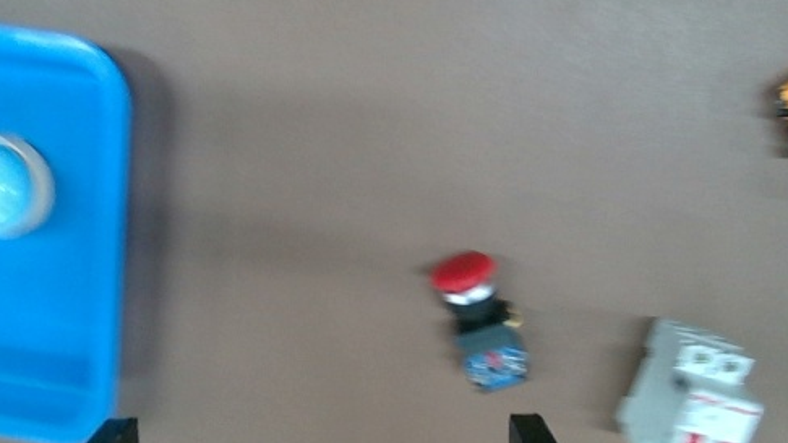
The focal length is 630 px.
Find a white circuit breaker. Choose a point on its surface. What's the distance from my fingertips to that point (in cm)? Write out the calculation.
Where the fingertips would meet: pixel (324, 427), depth ≈ 16.4 cm
White circuit breaker: pixel (688, 416), depth ≈ 32.9 cm
Ahead = object depth - fingertip depth = 32.9 - 16.4 = 16.5 cm
Right of the fingertips ≈ 18.1 cm
Down from the fingertips ≈ 5.5 cm
Total distance = √(ahead² + right² + down²) = √(16.5² + 18.1² + 5.5²) = 25.1 cm
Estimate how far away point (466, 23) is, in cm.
36.0
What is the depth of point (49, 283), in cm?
41.5
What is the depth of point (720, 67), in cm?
35.2
